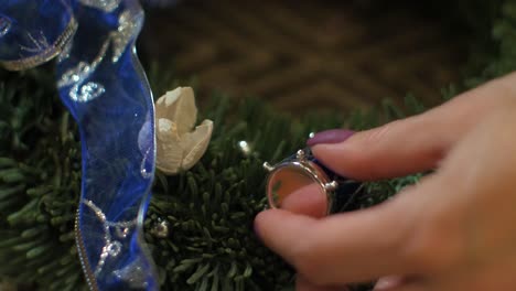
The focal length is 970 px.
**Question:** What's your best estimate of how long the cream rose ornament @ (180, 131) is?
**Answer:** 3.0 centimeters

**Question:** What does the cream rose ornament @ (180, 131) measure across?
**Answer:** 2.0 centimeters

